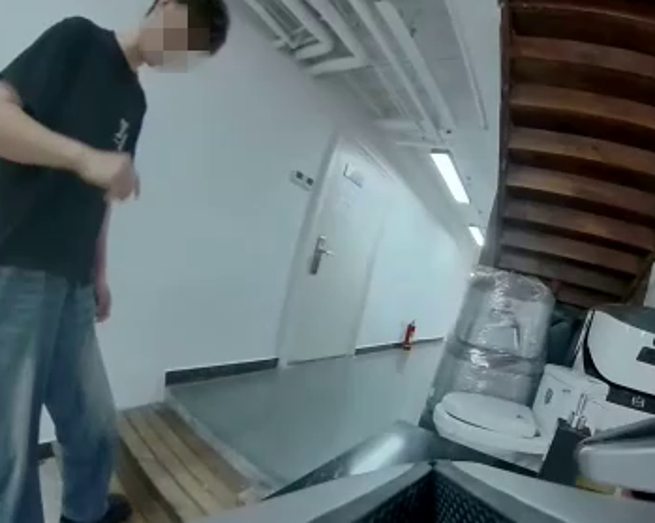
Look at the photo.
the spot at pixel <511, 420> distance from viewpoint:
31.8in
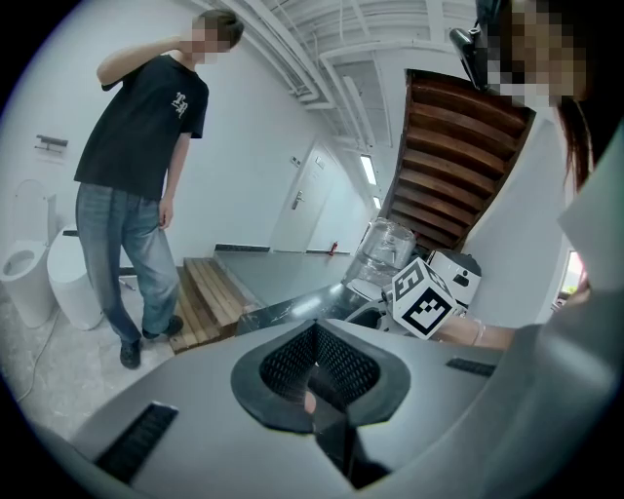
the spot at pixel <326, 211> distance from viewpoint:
128.5in
